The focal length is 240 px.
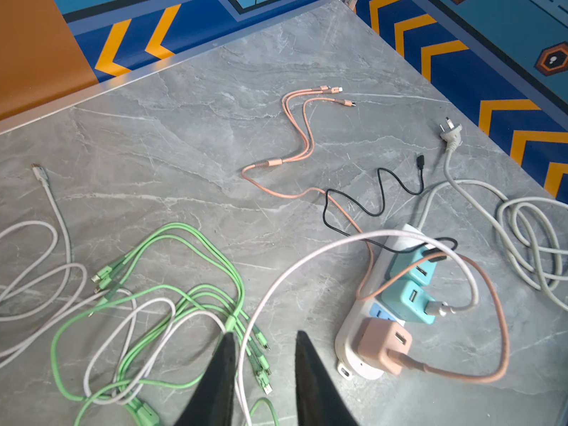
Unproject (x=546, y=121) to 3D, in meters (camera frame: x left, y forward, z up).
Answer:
(-0.482, 0.475, 0.159)

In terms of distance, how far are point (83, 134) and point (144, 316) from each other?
0.251 m

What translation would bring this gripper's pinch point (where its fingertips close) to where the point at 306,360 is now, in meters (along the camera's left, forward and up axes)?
(-0.014, -0.017, 0.004)

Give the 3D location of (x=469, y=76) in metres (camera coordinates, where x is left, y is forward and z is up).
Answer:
(-0.384, 0.522, 0.266)

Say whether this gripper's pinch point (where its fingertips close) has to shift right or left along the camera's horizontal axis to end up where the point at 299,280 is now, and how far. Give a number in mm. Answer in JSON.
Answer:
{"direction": "right", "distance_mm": 26}

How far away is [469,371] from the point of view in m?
0.323

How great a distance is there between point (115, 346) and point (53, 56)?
370 mm

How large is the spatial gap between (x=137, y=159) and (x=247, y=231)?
0.181m

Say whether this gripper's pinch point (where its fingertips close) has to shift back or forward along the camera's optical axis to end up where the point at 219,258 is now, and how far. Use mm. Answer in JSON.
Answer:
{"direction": "forward", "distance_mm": 199}

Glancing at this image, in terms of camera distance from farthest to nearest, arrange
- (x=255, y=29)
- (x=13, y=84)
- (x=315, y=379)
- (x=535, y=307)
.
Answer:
(x=255, y=29)
(x=535, y=307)
(x=13, y=84)
(x=315, y=379)

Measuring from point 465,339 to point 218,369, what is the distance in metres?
0.386

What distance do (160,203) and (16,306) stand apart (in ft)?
0.573

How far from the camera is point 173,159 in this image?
0.330m

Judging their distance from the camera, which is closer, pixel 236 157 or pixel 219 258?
pixel 219 258

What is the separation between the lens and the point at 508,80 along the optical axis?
48.2 cm

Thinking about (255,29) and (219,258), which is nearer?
(219,258)

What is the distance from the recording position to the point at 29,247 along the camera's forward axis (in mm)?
254

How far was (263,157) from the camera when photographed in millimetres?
364

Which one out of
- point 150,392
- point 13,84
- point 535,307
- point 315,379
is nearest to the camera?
point 315,379

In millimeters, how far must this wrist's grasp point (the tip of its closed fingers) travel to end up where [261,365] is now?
204

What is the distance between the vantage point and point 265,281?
0.992ft

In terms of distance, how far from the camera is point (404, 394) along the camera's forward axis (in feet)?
0.972

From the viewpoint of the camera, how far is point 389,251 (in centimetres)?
32.7

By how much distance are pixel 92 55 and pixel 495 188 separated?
68.6cm

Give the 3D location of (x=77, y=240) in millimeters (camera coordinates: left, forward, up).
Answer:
(247, 269, -30)

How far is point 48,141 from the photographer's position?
0.298 m

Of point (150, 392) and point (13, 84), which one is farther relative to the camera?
point (13, 84)
